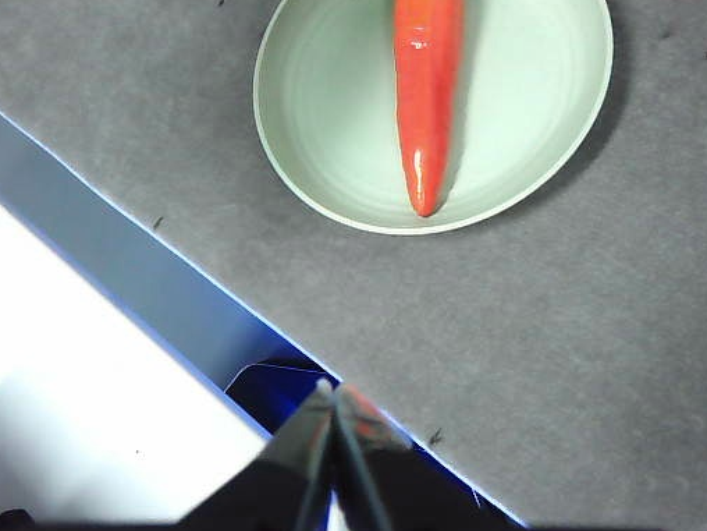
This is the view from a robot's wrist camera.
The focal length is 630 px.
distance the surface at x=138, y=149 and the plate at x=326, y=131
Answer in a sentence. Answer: Taking depth into account, the surface at x=138, y=149 and the plate at x=326, y=131 are 5.2 inches apart.
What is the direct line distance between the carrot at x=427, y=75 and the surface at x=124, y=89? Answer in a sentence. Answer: From the carrot at x=427, y=75 to the surface at x=124, y=89 it is 8.6 inches.
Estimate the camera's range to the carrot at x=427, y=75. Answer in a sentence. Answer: The carrot at x=427, y=75 sits 13.3 inches from the camera.
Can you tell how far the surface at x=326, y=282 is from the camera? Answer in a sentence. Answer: From the viewpoint of this photo, the surface at x=326, y=282 is 14.3 inches away.
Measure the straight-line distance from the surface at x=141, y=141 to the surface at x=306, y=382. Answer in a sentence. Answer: As the crow flies, the surface at x=141, y=141 to the surface at x=306, y=382 is 23.1 inches.
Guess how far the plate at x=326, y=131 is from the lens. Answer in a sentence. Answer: The photo places the plate at x=326, y=131 at a depth of 15.0 inches.
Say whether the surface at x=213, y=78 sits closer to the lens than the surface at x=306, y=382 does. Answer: yes
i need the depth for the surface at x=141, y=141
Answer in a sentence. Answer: Relative to the camera, the surface at x=141, y=141 sits at a depth of 16.4 inches.
